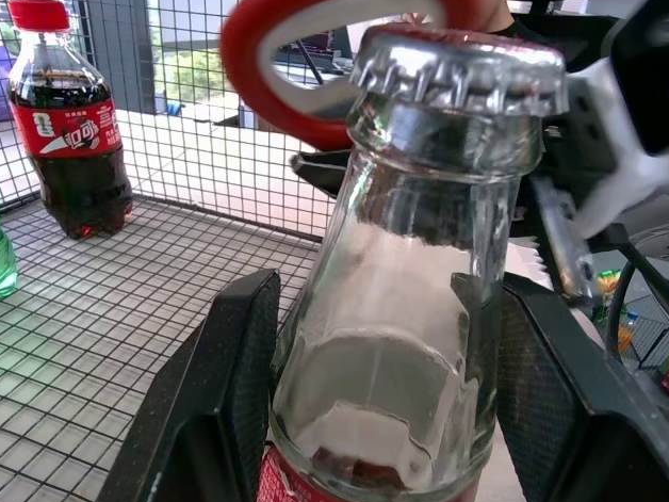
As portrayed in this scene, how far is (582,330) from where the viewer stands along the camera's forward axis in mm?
69

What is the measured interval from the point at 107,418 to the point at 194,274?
0.400 feet

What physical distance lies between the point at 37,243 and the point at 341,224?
0.32m

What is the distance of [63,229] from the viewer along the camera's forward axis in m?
0.32

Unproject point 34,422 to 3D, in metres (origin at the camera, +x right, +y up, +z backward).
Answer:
(-0.137, -0.078, -0.191)

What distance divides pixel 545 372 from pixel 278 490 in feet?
0.18

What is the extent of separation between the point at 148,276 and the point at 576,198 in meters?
0.26

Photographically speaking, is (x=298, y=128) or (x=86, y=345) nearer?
(x=298, y=128)

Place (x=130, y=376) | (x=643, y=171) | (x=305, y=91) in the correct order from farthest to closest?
1. (x=130, y=376)
2. (x=643, y=171)
3. (x=305, y=91)

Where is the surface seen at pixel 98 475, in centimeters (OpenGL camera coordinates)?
(-9.7, -9.3, -17.2)

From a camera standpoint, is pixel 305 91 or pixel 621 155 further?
pixel 621 155

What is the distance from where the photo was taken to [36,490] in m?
0.17

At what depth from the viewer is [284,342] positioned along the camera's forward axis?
82 mm

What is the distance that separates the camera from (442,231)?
71 millimetres

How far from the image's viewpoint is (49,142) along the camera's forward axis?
0.28 m

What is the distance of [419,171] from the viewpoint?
6.8 centimetres

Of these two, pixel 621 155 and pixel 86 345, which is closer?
pixel 621 155

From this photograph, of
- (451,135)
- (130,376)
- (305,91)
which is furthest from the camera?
(130,376)

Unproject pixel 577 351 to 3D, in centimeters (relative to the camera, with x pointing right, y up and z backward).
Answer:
(3.8, -1.6, -6.5)

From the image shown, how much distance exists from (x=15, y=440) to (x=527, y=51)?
23.5 centimetres

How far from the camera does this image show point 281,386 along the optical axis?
8.1 centimetres

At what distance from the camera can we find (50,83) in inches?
10.45
